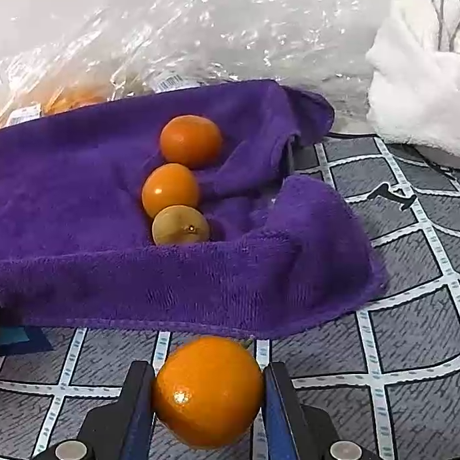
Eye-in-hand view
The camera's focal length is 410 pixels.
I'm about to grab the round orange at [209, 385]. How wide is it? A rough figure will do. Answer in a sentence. The round orange at [209, 385] is roughly 3 centimeters across.
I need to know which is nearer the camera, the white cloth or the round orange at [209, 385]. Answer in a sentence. Looking at the white cloth and the round orange at [209, 385], what sits nearer the lens is the round orange.
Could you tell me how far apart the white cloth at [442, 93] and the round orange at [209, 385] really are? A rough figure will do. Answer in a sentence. The actual distance between the white cloth at [442, 93] and the round orange at [209, 385] is close to 22 centimeters.
